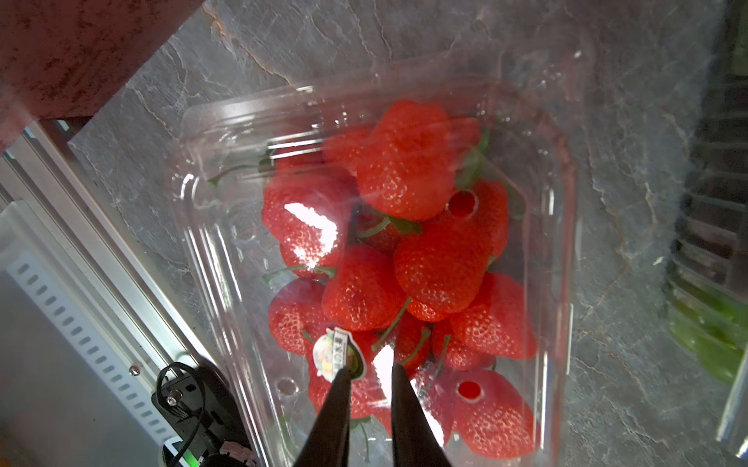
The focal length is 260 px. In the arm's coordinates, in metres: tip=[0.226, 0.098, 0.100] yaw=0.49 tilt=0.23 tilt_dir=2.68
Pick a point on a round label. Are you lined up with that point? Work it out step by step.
Round label: at (336, 354)
Going straight down, the gripper lands at: (379, 330)
Gap right in the image: about -0.013 m
Gap up in the image: about 0.009 m (measured parallel to the ground, though from here the point appears below the landing spot)
Image right, in the arm's axes = (cos(yaw), sin(yaw)) = (cos(0.49), sin(0.49)) = (0.882, 0.471)
Image up, in the arm's axes = (-sin(yaw), cos(yaw)) = (-0.471, 0.882)
Move = gap right * image right + gap up * image up = -0.013 * (0.882, 0.471) + 0.009 * (-0.471, 0.882) = (-0.016, 0.002) m
New position = tip + move = (0.226, 0.098) + (-0.016, 0.002) = (0.210, 0.100) m
Length of the move = sqrt((-0.016)^2 + 0.002^2) = 0.016 m
Lined up (within 0.02 m)? 0.016 < 0.02, so yes
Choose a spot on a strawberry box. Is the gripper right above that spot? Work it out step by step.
Strawberry box: at (404, 242)
Going straight down, the gripper lands at: (379, 330)
Gap right in the image: about 0.010 m
Gap up in the image: about 0.040 m
Image right, in the arm's axes = (cos(yaw), sin(yaw)) = (cos(0.49), sin(0.49)) = (0.882, 0.471)
Image up, in the arm's axes = (-sin(yaw), cos(yaw)) = (-0.471, 0.882)
Move = gap right * image right + gap up * image up = 0.010 * (0.882, 0.471) + 0.040 * (-0.471, 0.882) = (-0.010, 0.040) m
New position = tip + move = (0.226, 0.098) + (-0.010, 0.040) = (0.216, 0.138) m
Length of the move = sqrt((-0.010)^2 + 0.040^2) = 0.041 m
Lined up (within 0.02 m)? 0.041 >= 0.02, so no
